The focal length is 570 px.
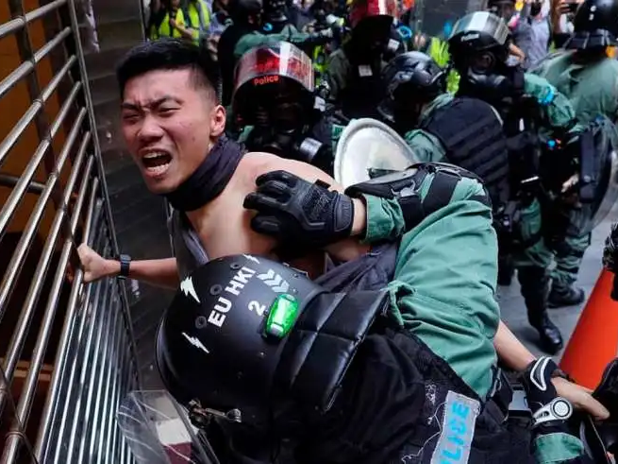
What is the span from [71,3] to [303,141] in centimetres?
130

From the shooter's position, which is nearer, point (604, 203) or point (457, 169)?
point (457, 169)

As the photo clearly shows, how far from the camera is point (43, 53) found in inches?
56.0

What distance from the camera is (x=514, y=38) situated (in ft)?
22.7

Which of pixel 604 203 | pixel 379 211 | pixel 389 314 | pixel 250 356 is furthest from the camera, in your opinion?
pixel 604 203

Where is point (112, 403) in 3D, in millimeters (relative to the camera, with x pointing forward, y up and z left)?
(1819, -549, 628)

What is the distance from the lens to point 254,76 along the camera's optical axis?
277cm

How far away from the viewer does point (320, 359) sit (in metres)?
1.06

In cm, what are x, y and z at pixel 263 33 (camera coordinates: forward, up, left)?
(480, 167, 38)

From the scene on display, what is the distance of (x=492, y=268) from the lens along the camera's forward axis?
153cm

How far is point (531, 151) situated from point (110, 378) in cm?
269

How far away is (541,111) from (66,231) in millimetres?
2954

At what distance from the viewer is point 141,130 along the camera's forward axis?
5.13 feet

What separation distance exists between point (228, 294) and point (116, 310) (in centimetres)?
124

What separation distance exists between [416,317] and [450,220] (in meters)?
0.39

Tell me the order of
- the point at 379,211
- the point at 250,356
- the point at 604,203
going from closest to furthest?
the point at 250,356 → the point at 379,211 → the point at 604,203

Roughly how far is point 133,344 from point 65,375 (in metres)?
0.97

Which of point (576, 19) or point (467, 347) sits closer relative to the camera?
point (467, 347)

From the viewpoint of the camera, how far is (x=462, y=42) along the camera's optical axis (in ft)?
11.0

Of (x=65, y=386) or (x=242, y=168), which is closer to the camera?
(x=65, y=386)

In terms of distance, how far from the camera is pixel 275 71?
2.73m

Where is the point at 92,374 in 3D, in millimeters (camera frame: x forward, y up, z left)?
(1633, -409, 621)

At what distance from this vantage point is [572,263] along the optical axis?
389cm
